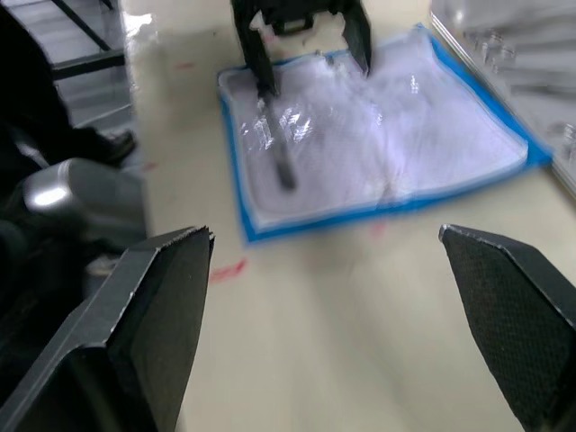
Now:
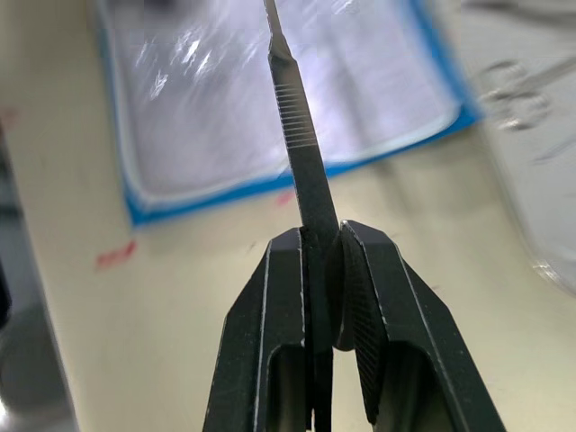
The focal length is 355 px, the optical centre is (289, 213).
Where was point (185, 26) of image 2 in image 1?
[289, 104]
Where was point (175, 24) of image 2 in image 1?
[281, 103]
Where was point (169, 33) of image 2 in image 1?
[277, 109]
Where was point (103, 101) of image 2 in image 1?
[224, 154]
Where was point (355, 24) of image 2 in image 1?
[424, 98]
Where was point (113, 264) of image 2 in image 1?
[227, 277]
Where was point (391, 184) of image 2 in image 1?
[479, 214]
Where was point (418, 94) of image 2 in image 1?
[489, 144]
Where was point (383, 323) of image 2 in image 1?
on the gripper
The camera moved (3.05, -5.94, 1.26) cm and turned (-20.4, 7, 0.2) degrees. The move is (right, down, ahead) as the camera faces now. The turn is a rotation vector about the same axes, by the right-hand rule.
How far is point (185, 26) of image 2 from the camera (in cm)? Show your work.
Match in image 1: (289, 104)
Lens distortion: small
With the camera's turn undone = (289, 104) rotated by (20.4, -7, -0.2) degrees = (240, -61)
Parallax in y = -61 - 26 = -87 px
Pixels from centre = -61 - 213 = -274 px
Depth = (focal length * move down - pixels from centre * move ahead) / parallax = (355 * (-5.94) - (-274) * 1.26) / (-87) = (-2108.7 - (-345.24)) / (-87) = -1763.46 / (-87) = 20.3 cm
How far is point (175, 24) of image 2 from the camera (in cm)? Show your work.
Match in image 1: (281, 103)
Lens distortion: small
With the camera's turn undone = (281, 103) rotated by (20.4, -7, -0.2) degrees = (230, -63)
Parallax in y = -63 - 24 = -87 px
Pixels from centre = -63 - 213 = -276 px
Depth = (focal length * move down - pixels from centre * move ahead) / parallax = (355 * (-5.94) - (-276) * 1.26) / (-87) = (-2108.7 - (-347.76)) / (-87) = -1760.94 / (-87) = 20.2 cm
